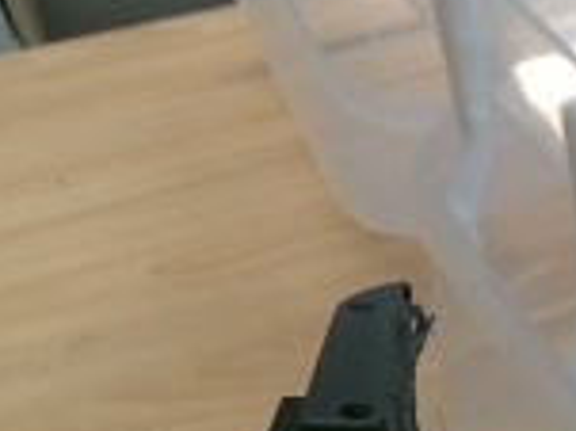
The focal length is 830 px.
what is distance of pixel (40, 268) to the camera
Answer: About 13.5 inches
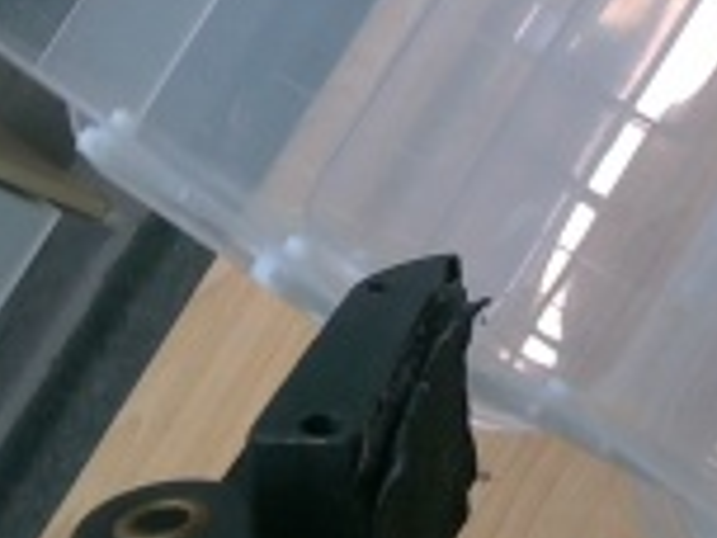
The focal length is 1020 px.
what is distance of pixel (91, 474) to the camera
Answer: About 18.5 inches
